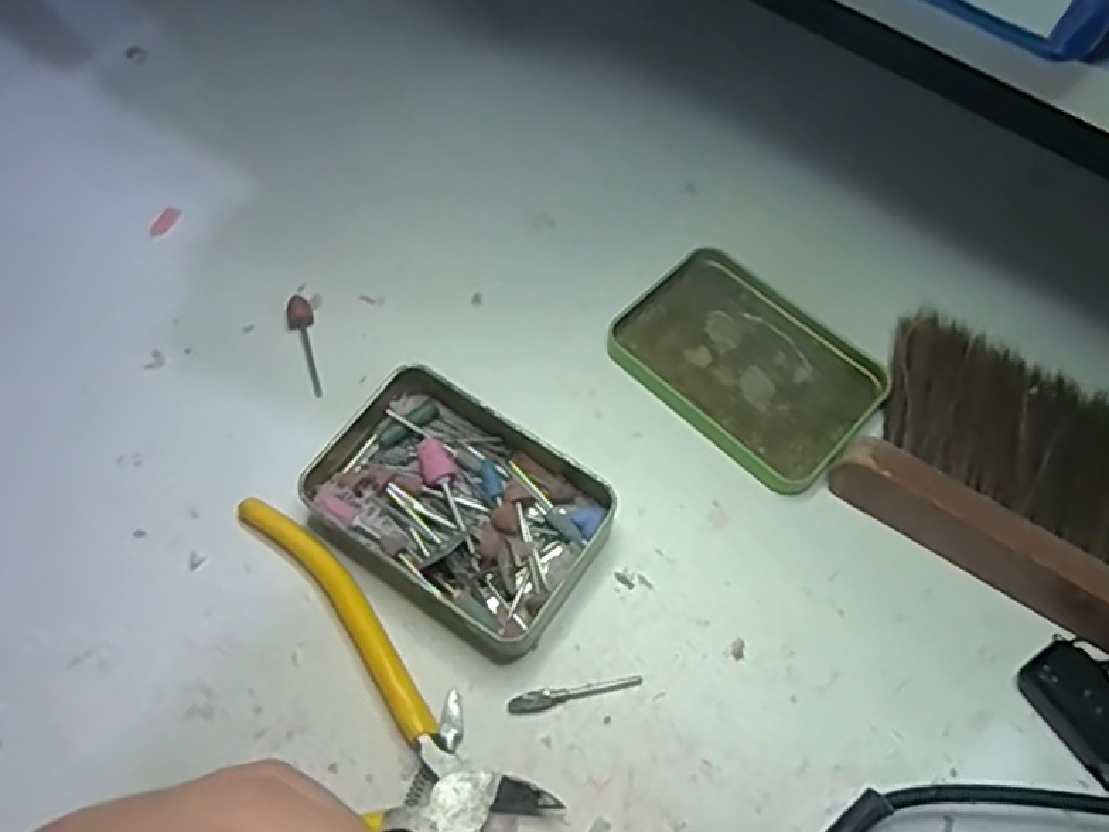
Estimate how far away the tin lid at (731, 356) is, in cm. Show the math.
Edge pixels: (651, 286), (845, 445)
Physical size: about 10.0 cm
Apparent size = sqrt((845 - 651)^2 + (445 - 286)^2) = 251 px
Focal length: about 830 px
Depth = focal length * physical size / apparent size = 830 * 10.0 / 251 = 33.1 cm
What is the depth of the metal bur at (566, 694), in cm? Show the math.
Edge pixels: (507, 706), (641, 684)
Physical size: about 4.5 cm
Apparent size = sqrt((641 - 507)^2 + (706 - 684)^2) = 136 px
Depth = focal length * physical size / apparent size = 830 * 4.5 / 136 = 27.5 cm
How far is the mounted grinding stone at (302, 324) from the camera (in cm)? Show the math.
Edge pixels: (303, 296), (315, 395)
Physical size: about 3.9 cm
Apparent size = sqrt((315 - 303)^2 + (395 - 296)^2) = 100 px
Depth = focal length * physical size / apparent size = 830 * 3.9 / 100 = 32.4 cm
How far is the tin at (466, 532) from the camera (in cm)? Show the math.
Edge pixels: (342, 430), (575, 587)
Physical size: about 9.9 cm
Apparent size = sqrt((575 - 342)^2 + (587 - 430)^2) = 281 px
Depth = focal length * physical size / apparent size = 830 * 9.9 / 281 = 29.2 cm
